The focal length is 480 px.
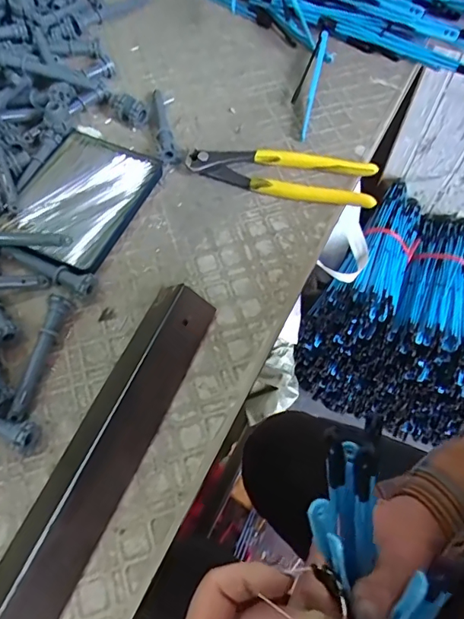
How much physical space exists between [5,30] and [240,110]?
0.836ft

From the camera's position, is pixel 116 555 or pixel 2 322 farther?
pixel 2 322

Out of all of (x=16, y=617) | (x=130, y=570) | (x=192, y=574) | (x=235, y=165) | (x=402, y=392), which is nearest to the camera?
(x=16, y=617)

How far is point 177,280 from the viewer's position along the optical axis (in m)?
0.381

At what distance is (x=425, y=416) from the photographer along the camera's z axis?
94.4cm

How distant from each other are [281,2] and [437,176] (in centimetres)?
49.6

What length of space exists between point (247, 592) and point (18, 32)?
1.770 feet

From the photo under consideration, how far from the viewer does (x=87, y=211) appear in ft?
1.385

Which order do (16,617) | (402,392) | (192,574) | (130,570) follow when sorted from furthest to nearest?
(402,392), (192,574), (130,570), (16,617)

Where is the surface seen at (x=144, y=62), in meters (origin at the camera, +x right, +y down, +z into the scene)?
(-0.091, -0.259, 0.501)

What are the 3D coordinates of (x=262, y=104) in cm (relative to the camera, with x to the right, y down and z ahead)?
(3.0, -20.4, 47.4)

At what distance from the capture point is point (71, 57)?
49.9cm

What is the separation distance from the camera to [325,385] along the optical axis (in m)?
1.050

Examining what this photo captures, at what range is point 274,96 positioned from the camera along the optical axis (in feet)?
1.563

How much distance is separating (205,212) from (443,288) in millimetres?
540

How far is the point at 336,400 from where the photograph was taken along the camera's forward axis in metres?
1.074

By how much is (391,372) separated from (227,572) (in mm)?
703

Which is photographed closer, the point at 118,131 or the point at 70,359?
the point at 70,359

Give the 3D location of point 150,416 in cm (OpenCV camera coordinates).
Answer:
(-5.5, 7.2, 32.2)

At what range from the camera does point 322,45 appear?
48.9cm

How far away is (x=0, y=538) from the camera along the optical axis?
295mm

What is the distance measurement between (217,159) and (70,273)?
0.545 feet

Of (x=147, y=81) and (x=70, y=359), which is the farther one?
(x=147, y=81)
